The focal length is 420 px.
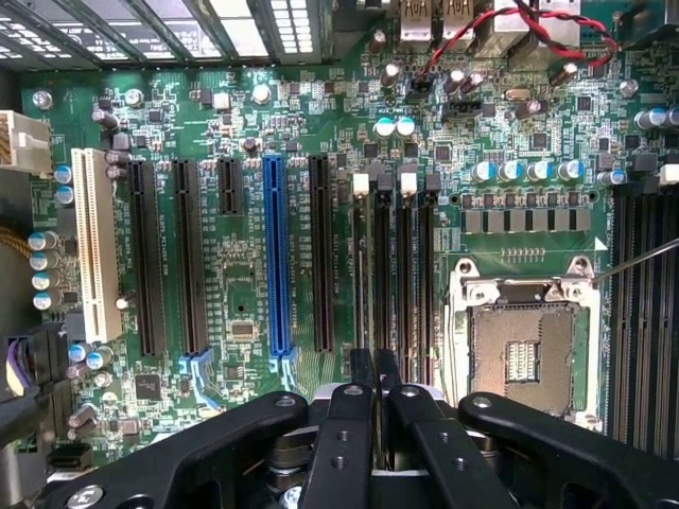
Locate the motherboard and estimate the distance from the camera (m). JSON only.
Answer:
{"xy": [243, 266], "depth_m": 0.198}

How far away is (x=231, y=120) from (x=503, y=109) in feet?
0.413

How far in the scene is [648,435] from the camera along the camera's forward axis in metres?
0.205

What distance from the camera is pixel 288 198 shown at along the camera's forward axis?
0.195 metres

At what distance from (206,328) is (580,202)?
188mm

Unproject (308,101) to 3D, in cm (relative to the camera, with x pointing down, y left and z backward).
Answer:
(-7.3, 1.4, -19.2)

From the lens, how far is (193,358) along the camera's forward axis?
0.618 feet

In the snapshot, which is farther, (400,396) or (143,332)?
(143,332)

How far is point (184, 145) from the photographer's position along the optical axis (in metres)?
0.193

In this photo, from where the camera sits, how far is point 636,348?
0.202 metres

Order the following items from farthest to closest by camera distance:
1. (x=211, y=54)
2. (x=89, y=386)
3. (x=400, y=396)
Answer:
(x=89, y=386), (x=211, y=54), (x=400, y=396)

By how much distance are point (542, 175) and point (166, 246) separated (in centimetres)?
17.7

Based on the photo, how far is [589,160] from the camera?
0.195 metres

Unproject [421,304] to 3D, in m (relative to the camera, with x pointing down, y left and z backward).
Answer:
(0.022, -0.039, -0.198)

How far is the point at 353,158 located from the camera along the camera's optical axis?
19.4 cm

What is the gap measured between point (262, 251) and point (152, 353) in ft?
0.228

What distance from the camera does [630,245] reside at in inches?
7.77

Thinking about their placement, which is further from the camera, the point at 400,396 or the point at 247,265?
the point at 247,265
